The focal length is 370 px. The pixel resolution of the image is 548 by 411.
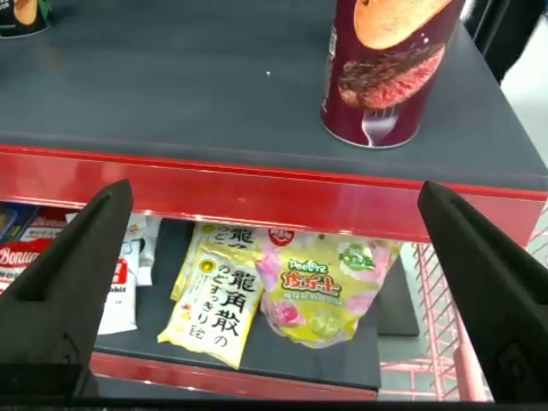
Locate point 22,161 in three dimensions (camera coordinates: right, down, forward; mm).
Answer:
(-171, -30, 241)

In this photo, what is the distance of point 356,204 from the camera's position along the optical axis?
0.240m

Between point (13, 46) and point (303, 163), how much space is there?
315mm

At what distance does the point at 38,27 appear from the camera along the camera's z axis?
1.159 feet

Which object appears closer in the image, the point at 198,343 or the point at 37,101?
the point at 37,101

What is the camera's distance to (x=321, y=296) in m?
0.512

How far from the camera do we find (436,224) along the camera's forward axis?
127mm

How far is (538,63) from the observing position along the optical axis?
2322 mm

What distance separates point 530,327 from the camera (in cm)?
8.3

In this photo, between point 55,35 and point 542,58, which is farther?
point 542,58

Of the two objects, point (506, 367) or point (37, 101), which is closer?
point (506, 367)

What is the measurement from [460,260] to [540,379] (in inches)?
1.46

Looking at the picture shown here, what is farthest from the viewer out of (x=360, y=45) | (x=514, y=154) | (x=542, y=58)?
(x=542, y=58)

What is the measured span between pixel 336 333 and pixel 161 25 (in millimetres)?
462

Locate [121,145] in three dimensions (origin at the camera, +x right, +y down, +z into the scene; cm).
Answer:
(-10.0, -3.9, 23.8)

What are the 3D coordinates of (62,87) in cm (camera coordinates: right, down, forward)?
(-17.0, -9.5, 28.7)

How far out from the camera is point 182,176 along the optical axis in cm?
23.7

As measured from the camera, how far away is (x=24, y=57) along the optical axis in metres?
0.324

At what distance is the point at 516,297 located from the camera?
8.7 cm

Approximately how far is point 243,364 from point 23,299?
1.725ft

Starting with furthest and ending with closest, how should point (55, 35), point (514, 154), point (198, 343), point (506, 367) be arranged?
1. point (198, 343)
2. point (55, 35)
3. point (514, 154)
4. point (506, 367)

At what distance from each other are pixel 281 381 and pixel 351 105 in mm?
455

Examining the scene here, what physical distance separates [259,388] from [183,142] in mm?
452
